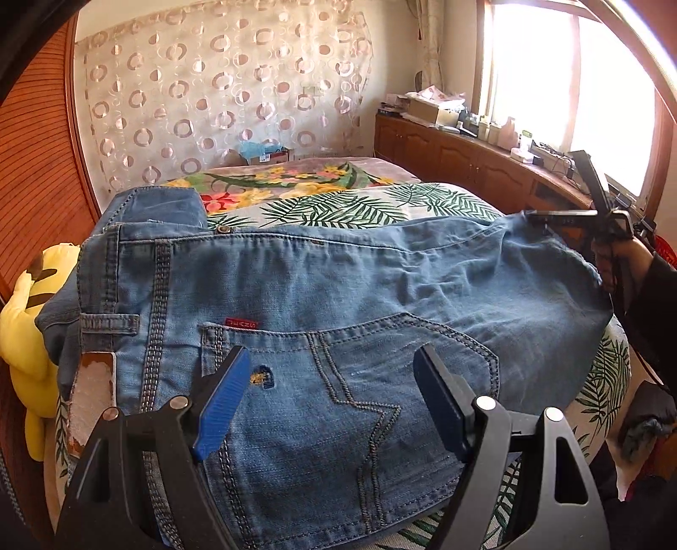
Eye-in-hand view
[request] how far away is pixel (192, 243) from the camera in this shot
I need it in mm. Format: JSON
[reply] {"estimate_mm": 140}
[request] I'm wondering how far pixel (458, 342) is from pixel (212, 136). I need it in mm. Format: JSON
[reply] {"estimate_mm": 1972}
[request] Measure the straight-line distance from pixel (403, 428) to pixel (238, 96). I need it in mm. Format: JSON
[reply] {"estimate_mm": 2008}
